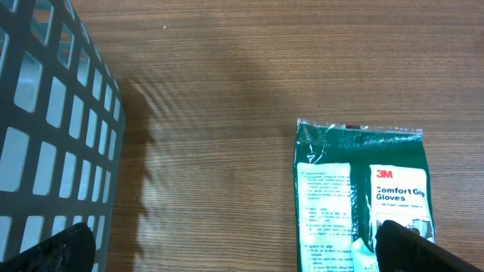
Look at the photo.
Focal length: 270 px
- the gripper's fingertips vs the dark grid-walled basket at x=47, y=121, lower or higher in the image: Lower.
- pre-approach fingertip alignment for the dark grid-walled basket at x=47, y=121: Left 4 inches, up 1 inch.
